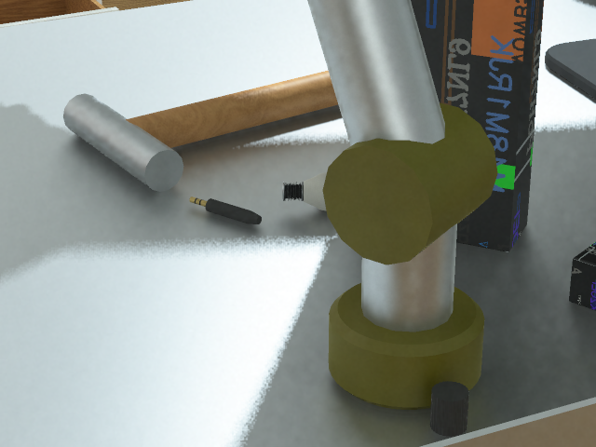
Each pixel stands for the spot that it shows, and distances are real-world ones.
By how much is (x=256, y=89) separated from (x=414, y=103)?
0.345 meters

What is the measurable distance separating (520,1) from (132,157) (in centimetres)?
26.3

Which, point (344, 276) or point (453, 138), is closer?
point (453, 138)

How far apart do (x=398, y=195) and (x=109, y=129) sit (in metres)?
0.329

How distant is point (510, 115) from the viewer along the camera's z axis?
0.787 m

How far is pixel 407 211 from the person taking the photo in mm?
637

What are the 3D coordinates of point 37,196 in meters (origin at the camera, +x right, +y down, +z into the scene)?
(-0.156, -0.016, 0.888)

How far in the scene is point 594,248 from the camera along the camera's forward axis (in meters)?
0.770

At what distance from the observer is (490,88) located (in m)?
0.785

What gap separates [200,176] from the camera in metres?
0.914

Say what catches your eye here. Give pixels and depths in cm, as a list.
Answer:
- hammer (189,124): 94.1 cm
- cap (449,408): 65.7 cm

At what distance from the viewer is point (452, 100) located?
797mm

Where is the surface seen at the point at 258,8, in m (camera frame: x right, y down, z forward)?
(-0.032, -0.175, 1.205)

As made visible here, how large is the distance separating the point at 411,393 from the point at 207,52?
498 millimetres

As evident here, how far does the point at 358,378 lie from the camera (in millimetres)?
681

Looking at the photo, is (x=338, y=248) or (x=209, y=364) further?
(x=338, y=248)

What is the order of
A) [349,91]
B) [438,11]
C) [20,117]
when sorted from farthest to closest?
[20,117] > [438,11] > [349,91]

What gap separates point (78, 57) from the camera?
110.4 centimetres
